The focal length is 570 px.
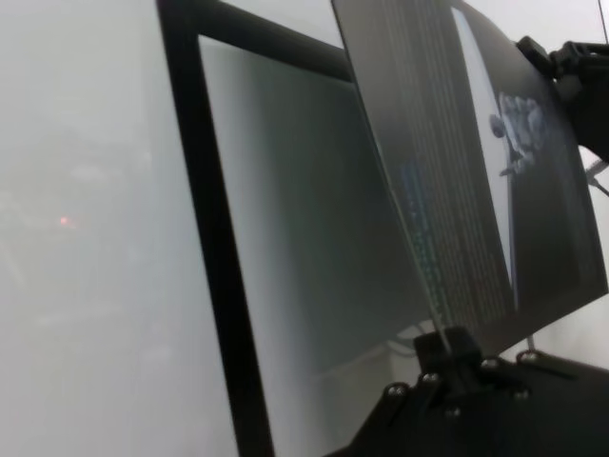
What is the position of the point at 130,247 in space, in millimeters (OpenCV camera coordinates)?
(-78, 3, 248)

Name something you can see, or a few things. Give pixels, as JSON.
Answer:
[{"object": "poster", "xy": [476, 190]}]

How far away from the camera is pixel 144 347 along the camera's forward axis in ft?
0.785

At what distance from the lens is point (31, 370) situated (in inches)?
9.08

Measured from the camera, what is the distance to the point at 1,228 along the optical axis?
23.6 cm

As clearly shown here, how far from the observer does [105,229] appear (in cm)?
26.4

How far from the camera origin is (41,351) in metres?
0.235

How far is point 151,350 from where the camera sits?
241mm

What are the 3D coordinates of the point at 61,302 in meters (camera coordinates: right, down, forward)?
(-0.106, 0.027, 0.245)

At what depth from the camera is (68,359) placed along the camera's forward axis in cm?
24.1

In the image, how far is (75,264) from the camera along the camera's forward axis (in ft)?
0.828
